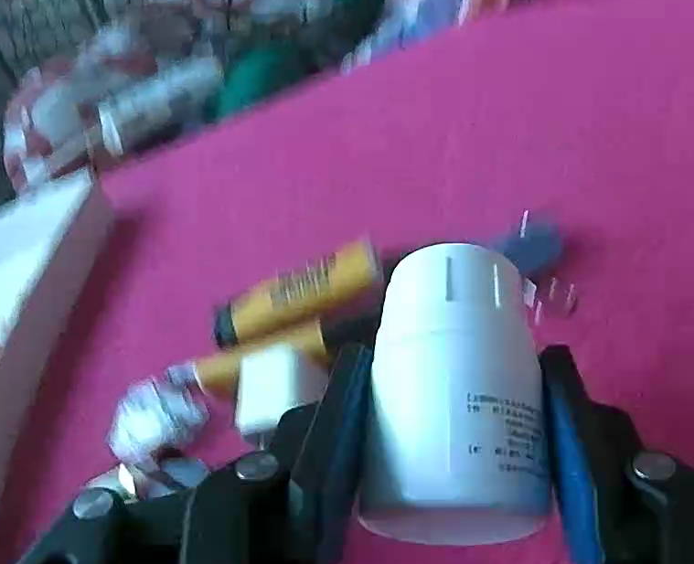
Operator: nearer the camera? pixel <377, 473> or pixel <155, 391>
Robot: Pixel <377, 473>.
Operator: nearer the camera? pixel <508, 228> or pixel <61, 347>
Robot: Pixel <508, 228>.
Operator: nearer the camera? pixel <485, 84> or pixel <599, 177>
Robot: Pixel <599, 177>.
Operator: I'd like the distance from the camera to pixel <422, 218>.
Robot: 249mm.
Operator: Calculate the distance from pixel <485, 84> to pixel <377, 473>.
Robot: 264mm.
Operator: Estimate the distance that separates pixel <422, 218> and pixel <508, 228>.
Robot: 43mm.
